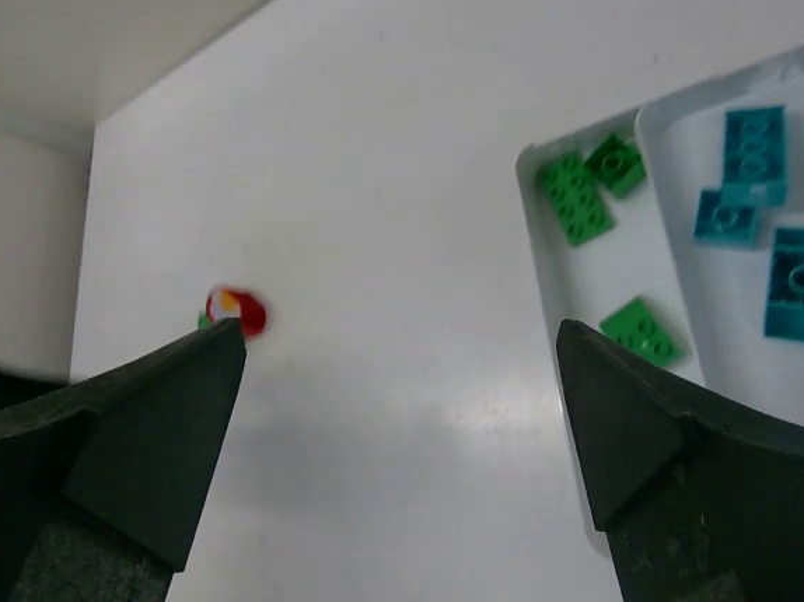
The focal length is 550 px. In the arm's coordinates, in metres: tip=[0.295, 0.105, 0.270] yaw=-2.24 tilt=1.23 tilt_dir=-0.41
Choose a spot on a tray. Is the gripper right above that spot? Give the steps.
Tray: at (801, 384)
Going straight down, the gripper lands at: (639, 382)
Error right in the picture ≈ 0.086 m
Error up in the picture ≈ -0.004 m
Picture right, in the arm's axes = (cos(yaw), sin(yaw)) = (cos(-2.24), sin(-2.24)) = (-0.620, -0.784)
Picture up, in the arm's axes = (-sin(yaw), cos(yaw)) = (0.784, -0.620)
Move = error right × picture right + error up × picture up = 0.086 × (-0.620, -0.784) + (-0.004) × (0.784, -0.620) = (-0.056, -0.065) m
Goal = tip + move = (0.295, 0.105) + (-0.056, -0.065) = (0.239, 0.040) m
Length of the move = √((-0.056)² + (-0.065)²) = 0.086 m
Lined up (within 0.02 m)? 0.086 ≥ 0.02, so no
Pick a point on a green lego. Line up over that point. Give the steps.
Green lego: at (565, 181)
Going straight down, the gripper lands at: (639, 382)
Error right in the picture ≈ -0.034 m
Error up in the picture ≈ 0.140 m
Picture right, in the arm's axes = (cos(yaw), sin(yaw)) = (cos(-2.24), sin(-2.24)) = (-0.620, -0.784)
Picture up, in the arm's axes = (-sin(yaw), cos(yaw)) = (0.784, -0.620)
Move = error right × picture right + error up × picture up = -0.034 × (-0.620, -0.784) + 0.140 × (0.784, -0.620) = (0.131, -0.060) m
Goal = tip + move = (0.295, 0.105) + (0.131, -0.060) = (0.426, 0.045) m
Length of the move = √(0.131² + (-0.060)²) = 0.144 m
Lined up already (within 0.02 m)? 0.144 ≥ 0.02, so no
